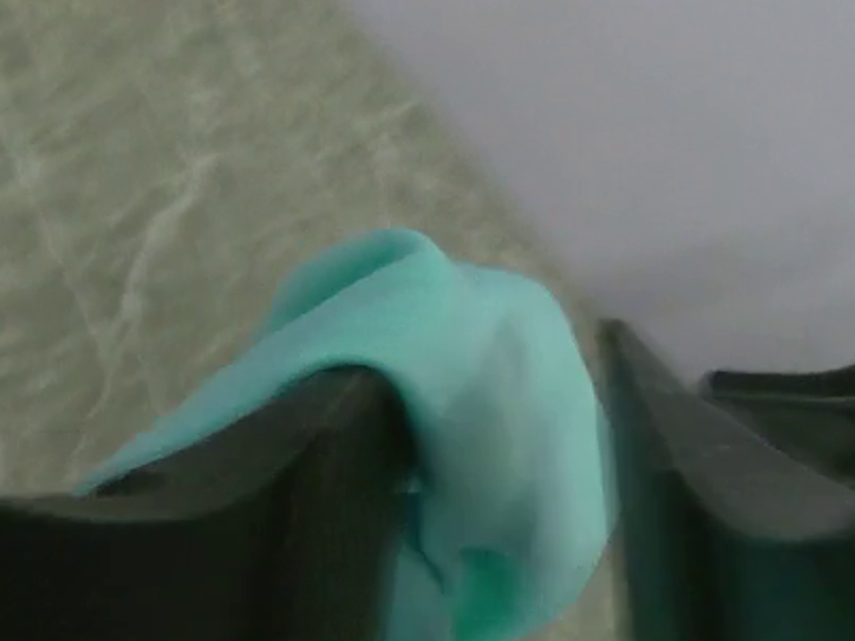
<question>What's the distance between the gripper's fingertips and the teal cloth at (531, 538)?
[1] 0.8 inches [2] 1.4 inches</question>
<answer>2</answer>
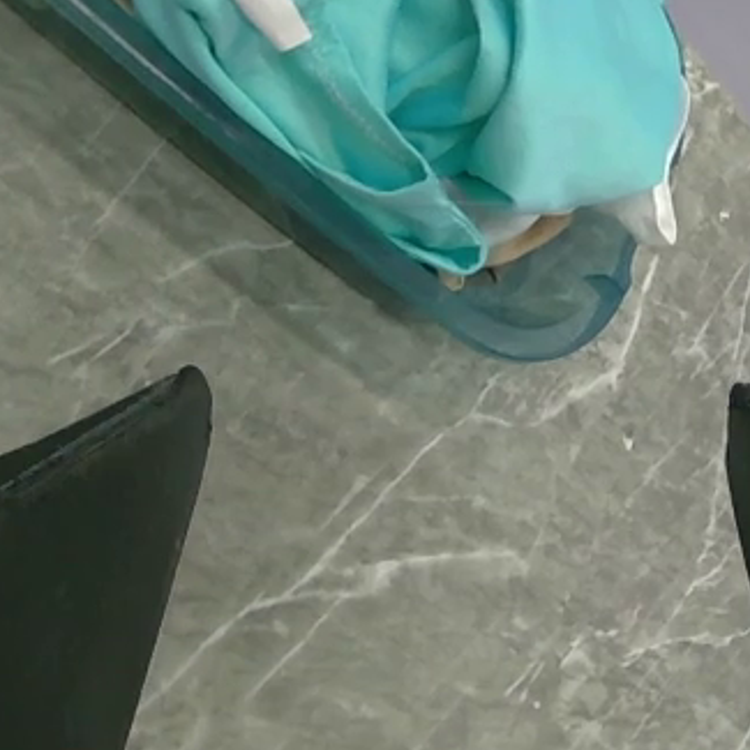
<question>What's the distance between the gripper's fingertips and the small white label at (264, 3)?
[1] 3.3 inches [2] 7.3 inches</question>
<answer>2</answer>
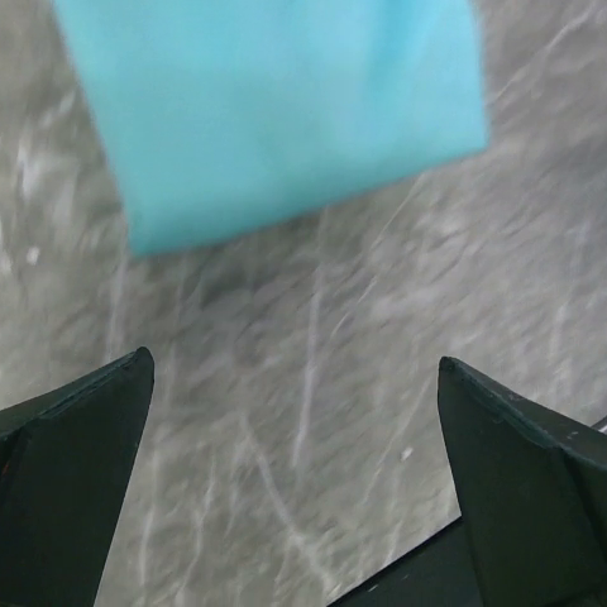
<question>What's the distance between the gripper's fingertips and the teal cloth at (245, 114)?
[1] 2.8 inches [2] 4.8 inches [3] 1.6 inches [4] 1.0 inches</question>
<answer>2</answer>
